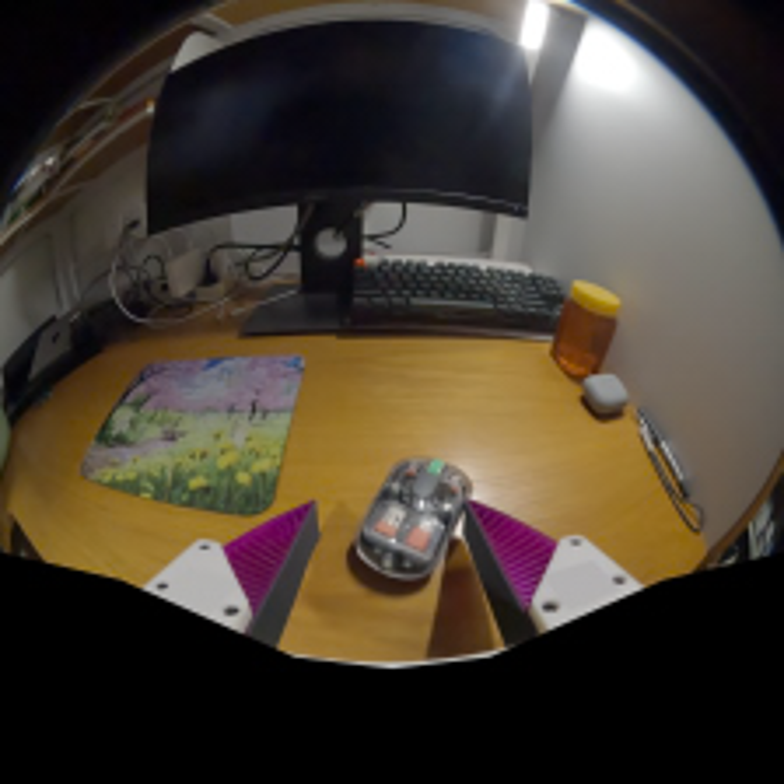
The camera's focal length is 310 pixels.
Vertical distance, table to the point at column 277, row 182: 212 millimetres
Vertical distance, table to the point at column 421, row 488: 51 millimetres
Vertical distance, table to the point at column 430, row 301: 50 millimetres
